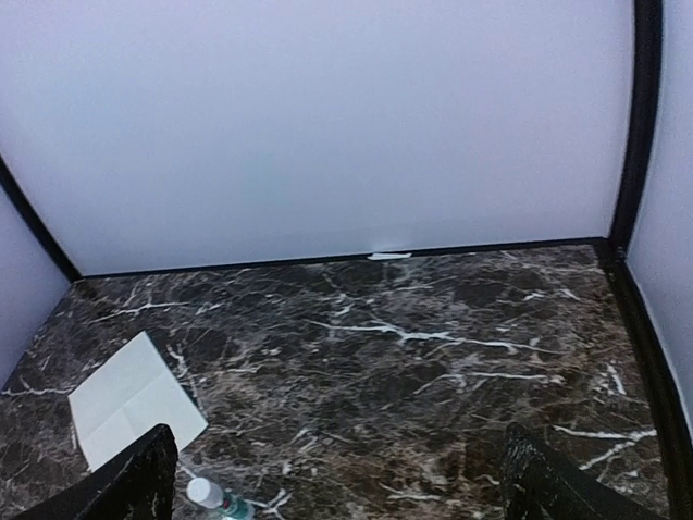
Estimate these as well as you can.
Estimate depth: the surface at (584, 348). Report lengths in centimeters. 36.1 centimeters or so.
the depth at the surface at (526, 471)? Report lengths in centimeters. Maybe 7.7 centimeters.
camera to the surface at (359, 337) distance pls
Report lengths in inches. 18.1 inches from the camera.
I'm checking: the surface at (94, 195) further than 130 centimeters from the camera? no
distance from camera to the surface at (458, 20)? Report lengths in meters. About 0.352 meters from the camera.
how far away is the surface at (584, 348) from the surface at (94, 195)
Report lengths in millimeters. Looks like 851 millimeters.
